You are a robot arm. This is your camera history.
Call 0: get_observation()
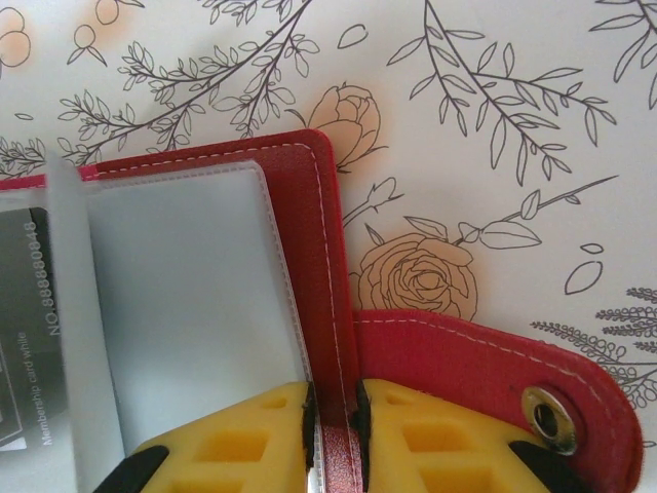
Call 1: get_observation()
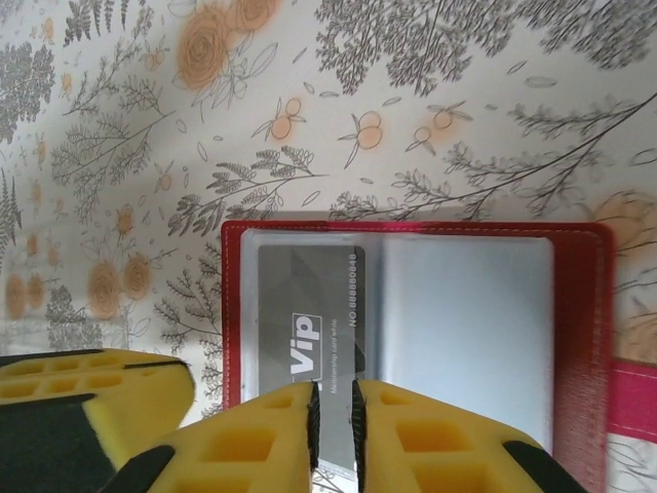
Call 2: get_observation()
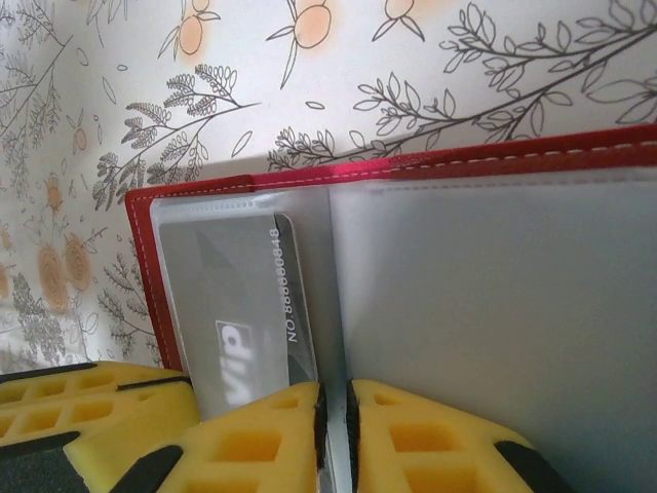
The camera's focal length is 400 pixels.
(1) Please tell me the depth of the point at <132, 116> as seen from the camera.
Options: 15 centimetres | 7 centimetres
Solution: 15 centimetres
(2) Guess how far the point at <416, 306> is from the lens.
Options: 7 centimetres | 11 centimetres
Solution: 7 centimetres
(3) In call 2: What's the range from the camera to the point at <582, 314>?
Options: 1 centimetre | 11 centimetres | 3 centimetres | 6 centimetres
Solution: 6 centimetres
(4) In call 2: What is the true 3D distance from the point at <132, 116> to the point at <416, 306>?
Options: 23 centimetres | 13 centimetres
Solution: 13 centimetres
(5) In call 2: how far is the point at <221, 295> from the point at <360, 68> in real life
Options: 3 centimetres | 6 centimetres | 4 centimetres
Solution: 6 centimetres
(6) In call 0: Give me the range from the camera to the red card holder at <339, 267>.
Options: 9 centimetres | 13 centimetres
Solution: 9 centimetres
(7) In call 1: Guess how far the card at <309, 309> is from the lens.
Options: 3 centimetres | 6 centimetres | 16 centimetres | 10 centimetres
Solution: 16 centimetres
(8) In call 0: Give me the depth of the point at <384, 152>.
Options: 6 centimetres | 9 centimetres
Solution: 9 centimetres
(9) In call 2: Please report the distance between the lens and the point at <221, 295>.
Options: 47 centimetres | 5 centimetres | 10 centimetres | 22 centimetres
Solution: 10 centimetres
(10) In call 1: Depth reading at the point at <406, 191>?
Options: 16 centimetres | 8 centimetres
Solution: 16 centimetres
